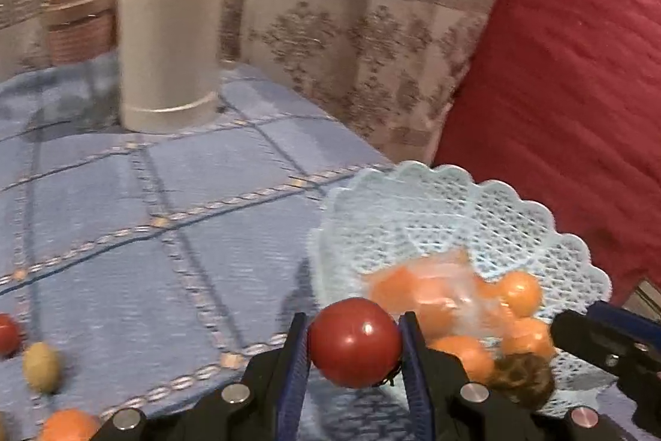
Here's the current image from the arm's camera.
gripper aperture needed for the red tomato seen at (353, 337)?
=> 2.8 cm
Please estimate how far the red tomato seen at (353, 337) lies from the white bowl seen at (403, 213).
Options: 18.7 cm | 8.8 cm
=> 18.7 cm
